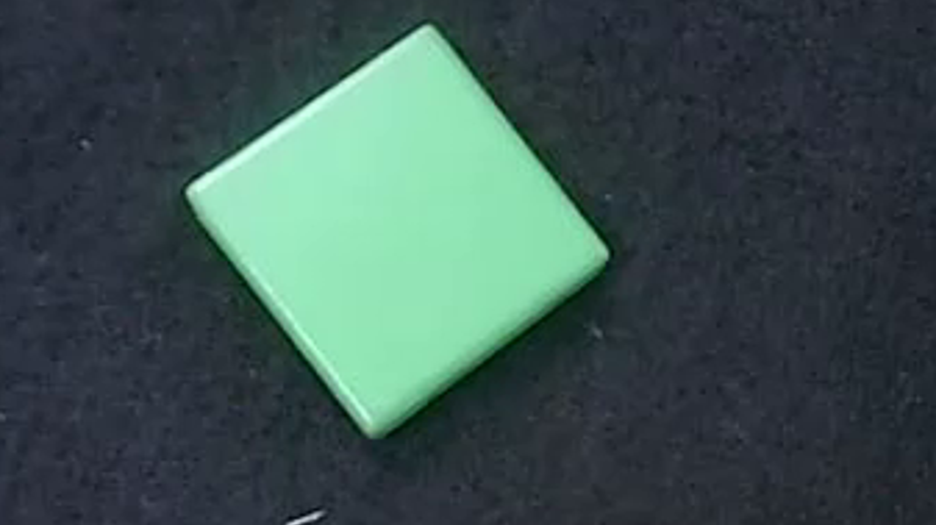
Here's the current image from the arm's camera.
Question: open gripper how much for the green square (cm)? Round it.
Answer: 4cm

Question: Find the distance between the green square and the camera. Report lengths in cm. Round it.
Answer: 14cm

